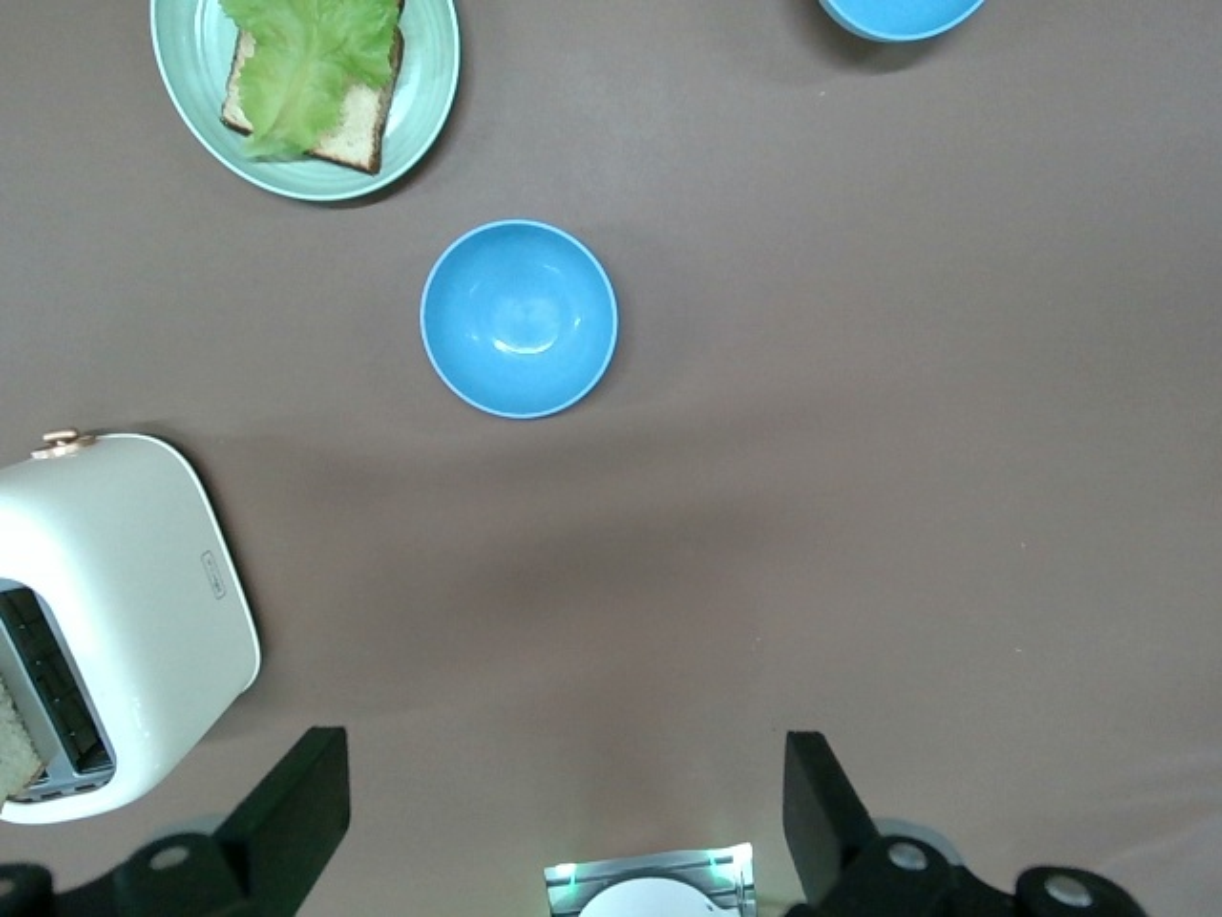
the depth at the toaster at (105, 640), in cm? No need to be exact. 45 cm
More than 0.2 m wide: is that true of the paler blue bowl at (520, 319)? nope
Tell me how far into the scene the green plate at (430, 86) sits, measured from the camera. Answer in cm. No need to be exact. 50 cm
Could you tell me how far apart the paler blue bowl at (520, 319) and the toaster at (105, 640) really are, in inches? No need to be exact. 13 in
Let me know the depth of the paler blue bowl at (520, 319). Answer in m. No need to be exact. 0.55 m
